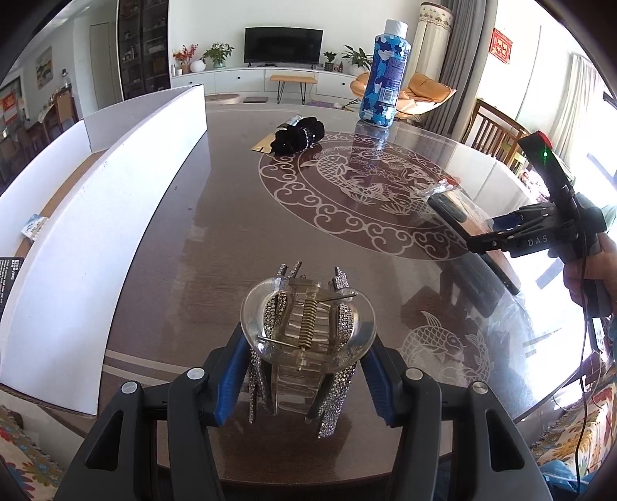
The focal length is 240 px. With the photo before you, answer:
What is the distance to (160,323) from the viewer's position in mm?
164

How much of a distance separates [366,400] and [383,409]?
0.092 meters

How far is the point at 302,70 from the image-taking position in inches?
77.25

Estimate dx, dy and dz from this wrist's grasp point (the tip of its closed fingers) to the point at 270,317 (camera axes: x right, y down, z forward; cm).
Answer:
(-1.2, -1.5, -3.9)

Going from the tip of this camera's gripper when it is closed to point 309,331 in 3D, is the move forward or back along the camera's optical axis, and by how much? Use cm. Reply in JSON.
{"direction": "back", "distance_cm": 4.1}

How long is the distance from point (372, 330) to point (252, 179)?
0.259 meters

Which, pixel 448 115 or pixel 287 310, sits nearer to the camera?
pixel 287 310

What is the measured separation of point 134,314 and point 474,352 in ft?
1.020

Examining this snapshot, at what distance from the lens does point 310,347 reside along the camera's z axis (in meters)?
0.085

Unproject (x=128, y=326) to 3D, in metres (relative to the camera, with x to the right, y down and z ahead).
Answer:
(-0.146, 0.050, 0.157)

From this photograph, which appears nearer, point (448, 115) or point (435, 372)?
point (435, 372)

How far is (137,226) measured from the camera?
0.201m

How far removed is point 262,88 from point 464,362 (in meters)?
2.971

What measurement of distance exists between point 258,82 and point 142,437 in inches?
117.85

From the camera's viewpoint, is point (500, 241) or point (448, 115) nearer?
point (500, 241)

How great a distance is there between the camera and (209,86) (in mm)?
2046

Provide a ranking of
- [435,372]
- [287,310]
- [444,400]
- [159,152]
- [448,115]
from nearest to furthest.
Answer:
[444,400] < [287,310] < [435,372] < [159,152] < [448,115]

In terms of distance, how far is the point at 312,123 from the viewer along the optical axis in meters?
0.339

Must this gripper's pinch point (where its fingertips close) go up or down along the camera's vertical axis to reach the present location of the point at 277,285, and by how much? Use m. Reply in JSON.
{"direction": "up", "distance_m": 0.027}

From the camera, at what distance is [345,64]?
2.026 meters

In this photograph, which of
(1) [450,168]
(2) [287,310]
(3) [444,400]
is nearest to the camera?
(3) [444,400]

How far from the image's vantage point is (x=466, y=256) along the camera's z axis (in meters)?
0.248

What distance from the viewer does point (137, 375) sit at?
13.5cm

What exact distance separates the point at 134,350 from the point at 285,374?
0.140 metres

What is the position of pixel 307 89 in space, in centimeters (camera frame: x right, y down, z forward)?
(5.6, -201.9, 215.5)

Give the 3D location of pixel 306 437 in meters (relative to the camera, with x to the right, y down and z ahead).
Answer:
(0.003, 0.112, 0.128)

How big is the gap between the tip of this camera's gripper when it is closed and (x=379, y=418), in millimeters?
92
